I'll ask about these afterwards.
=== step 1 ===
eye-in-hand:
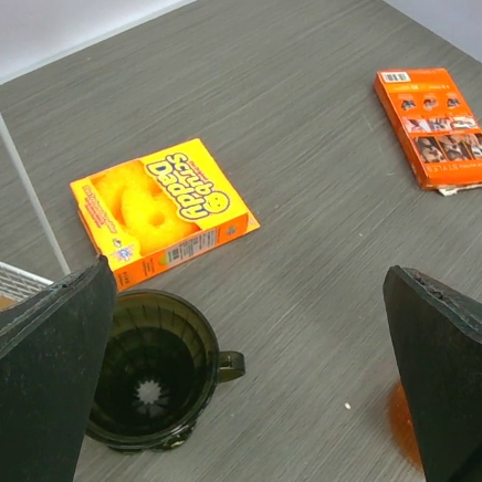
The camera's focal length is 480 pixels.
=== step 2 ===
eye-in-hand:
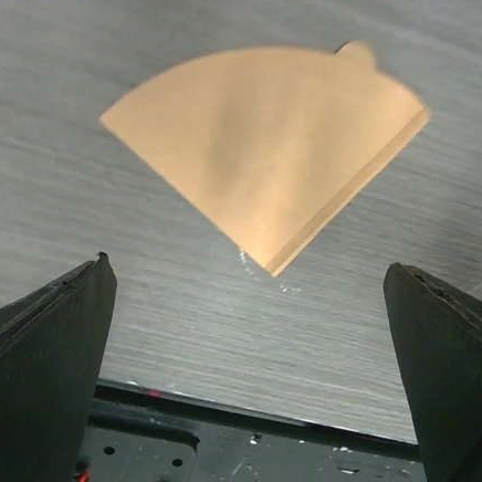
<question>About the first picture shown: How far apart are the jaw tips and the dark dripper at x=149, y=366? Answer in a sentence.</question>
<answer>Distance from the claw tips to the dark dripper at x=149, y=366 is estimated at 27.0 centimeters.</answer>
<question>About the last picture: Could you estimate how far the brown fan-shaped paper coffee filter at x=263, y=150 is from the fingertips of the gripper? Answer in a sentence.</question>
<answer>The distance separating the brown fan-shaped paper coffee filter at x=263, y=150 from the fingertips is 9.9 centimeters.</answer>
